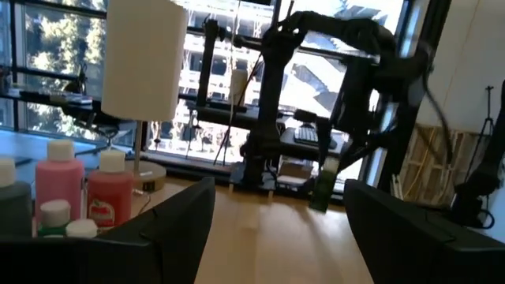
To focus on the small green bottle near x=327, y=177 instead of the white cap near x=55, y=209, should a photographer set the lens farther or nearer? Farther
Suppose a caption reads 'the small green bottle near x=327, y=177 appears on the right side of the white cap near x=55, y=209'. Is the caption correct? Yes
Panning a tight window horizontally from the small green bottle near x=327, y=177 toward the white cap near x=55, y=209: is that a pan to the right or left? Left
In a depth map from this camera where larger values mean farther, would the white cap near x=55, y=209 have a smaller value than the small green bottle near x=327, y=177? Yes
